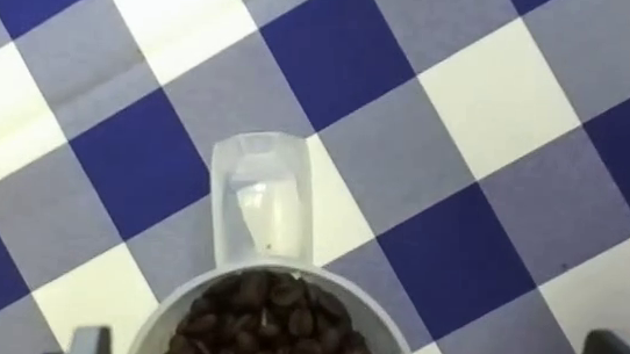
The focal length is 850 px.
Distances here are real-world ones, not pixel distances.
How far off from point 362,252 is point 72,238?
0.356 ft

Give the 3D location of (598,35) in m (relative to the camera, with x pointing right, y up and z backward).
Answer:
(0.097, 0.048, -0.324)

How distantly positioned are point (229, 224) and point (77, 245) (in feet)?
0.19

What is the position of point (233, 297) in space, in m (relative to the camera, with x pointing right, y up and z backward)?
(-0.027, -0.040, -0.282)

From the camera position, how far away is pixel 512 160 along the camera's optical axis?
1.054 ft

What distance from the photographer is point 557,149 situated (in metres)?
0.32

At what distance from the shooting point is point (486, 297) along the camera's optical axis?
0.32 m

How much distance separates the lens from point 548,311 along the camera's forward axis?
1.045 ft

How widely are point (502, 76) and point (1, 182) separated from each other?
0.617 ft

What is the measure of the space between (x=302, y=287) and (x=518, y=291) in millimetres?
83

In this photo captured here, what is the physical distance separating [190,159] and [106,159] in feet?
0.10

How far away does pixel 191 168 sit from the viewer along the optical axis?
1.040 feet

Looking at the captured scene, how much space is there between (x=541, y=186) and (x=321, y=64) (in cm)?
8.9

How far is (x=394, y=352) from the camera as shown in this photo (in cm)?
26.6

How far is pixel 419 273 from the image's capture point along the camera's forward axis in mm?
318

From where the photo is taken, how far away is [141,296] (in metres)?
0.31

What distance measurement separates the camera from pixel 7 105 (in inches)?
12.42

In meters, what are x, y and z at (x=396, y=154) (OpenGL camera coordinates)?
(0.029, 0.008, -0.320)
